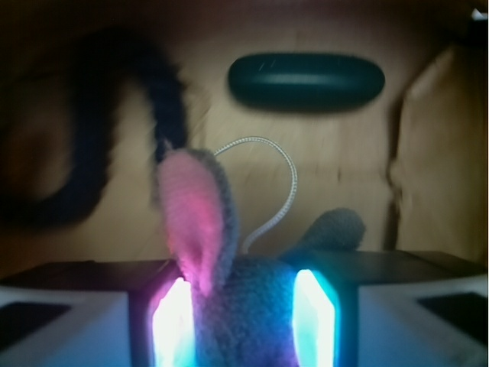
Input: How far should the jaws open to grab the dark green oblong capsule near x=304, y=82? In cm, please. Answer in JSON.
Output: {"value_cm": 2.4}
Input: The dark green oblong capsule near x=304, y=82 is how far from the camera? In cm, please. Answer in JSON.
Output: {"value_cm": 10.6}
